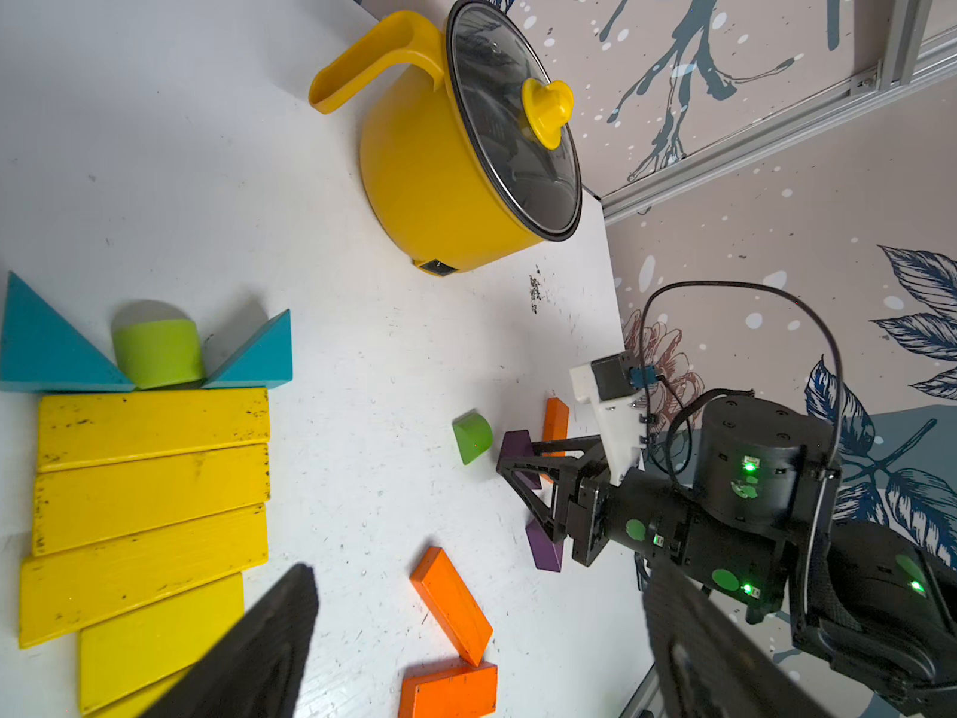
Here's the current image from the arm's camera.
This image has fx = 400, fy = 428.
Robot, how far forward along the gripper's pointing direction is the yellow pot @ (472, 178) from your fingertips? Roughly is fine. roughly 23 centimeters
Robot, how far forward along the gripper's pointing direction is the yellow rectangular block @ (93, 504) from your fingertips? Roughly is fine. roughly 6 centimeters
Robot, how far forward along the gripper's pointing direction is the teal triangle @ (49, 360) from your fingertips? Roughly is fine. roughly 8 centimeters
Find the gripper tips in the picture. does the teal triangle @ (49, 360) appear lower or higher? higher
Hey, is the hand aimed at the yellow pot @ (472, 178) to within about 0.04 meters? no
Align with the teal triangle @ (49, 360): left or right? left
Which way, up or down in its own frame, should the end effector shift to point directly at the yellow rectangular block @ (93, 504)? down
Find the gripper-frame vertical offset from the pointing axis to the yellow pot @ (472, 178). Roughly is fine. up by 6 centimeters
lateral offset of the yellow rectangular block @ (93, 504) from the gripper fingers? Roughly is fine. left by 17 centimeters
